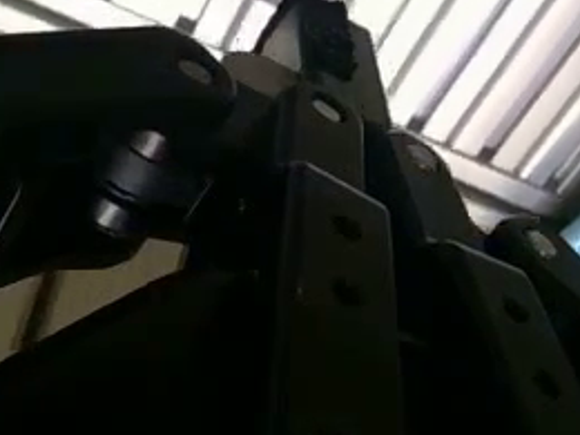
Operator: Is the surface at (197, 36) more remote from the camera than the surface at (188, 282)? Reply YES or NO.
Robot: YES
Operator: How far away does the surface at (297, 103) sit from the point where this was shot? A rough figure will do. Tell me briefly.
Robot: I'd estimate 11cm.
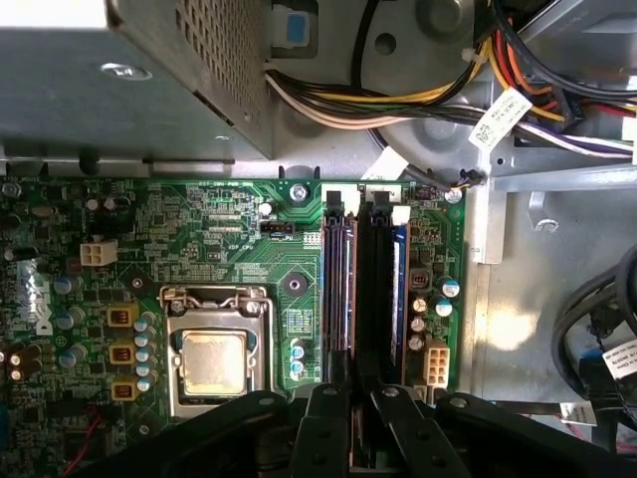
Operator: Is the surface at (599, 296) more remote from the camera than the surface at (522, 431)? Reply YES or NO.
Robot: YES
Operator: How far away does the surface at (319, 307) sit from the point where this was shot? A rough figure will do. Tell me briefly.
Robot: I'd estimate 19cm.
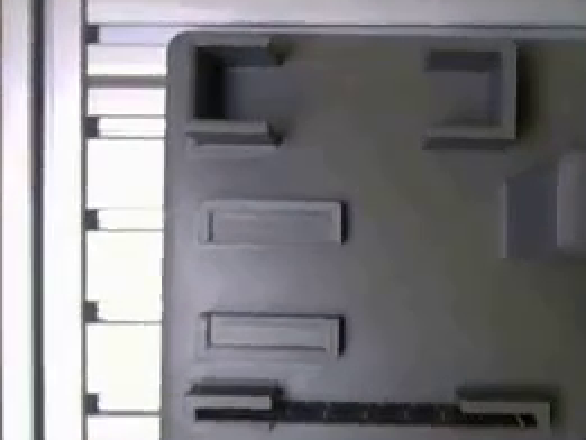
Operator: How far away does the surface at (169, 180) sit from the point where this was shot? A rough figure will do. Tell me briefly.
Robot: I'd estimate 38cm.
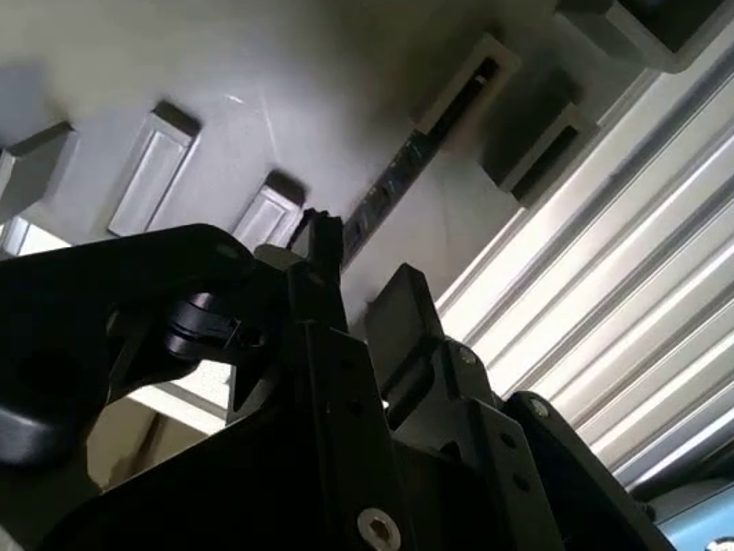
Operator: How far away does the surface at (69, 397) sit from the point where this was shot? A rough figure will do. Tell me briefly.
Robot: I'd estimate 6cm.
